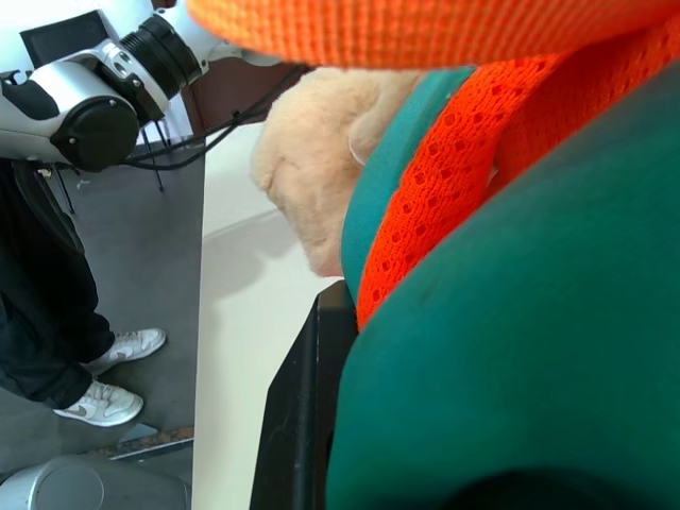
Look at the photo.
What depth would a depth sensor at the camera report for the backpack seen at (510, 351)?
~5 cm.
What is the distance between the camera and the point at (74, 78)?
~28 cm.
I want to know how far the point at (344, 292) is from the camera.
~9 cm.
Which is closer to the camera if you compare the point at (634, 216) and the point at (69, 421)?
The point at (634, 216).
Can you see whether the point at (526, 97) or the point at (173, 52) is farther from the camera?
The point at (173, 52).
Is it more than 40 cm from the camera to the point at (152, 339)?
Yes.
Estimate how far the backpack seen at (510, 351) lies from the point at (344, 292) in the physical scene.
~4 cm.
